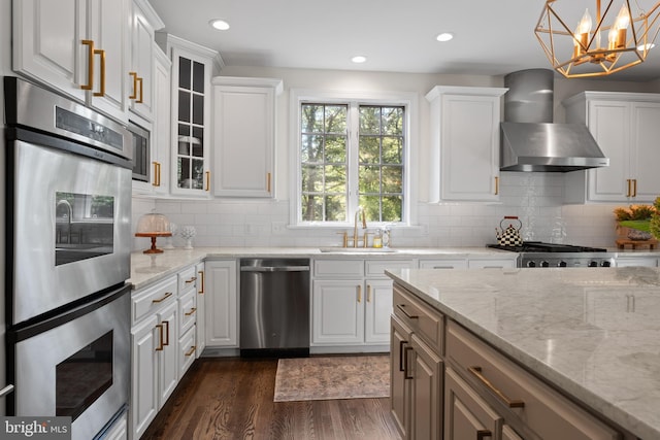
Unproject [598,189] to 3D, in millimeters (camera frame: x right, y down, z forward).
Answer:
(2627, -303, 3809)

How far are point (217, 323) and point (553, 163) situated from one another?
330 centimetres

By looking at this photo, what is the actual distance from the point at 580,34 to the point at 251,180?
2.63m

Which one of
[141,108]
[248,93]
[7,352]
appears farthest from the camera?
[248,93]

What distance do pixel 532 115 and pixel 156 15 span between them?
3.43m

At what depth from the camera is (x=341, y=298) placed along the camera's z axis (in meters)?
3.35

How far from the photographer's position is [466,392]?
1149mm

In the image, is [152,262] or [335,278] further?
[335,278]

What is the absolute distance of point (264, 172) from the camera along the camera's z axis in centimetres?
353

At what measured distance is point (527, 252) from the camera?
344 centimetres

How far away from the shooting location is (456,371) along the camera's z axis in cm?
125

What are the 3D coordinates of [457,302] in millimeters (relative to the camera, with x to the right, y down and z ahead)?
(419, 272, 1282)

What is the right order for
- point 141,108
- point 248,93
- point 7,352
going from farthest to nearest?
point 248,93 → point 141,108 → point 7,352

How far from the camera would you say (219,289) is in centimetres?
323

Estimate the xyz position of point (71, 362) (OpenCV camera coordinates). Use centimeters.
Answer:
(-87, 48, 132)

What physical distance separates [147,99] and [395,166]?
8.08 feet

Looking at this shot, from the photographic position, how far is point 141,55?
8.04ft

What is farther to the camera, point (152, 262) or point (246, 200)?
point (246, 200)

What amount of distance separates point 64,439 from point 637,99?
5048 mm

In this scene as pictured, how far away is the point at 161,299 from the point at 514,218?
136 inches

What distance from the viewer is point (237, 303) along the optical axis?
3.26 meters

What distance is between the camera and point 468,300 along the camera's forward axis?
1.31m

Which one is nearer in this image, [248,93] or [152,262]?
[152,262]
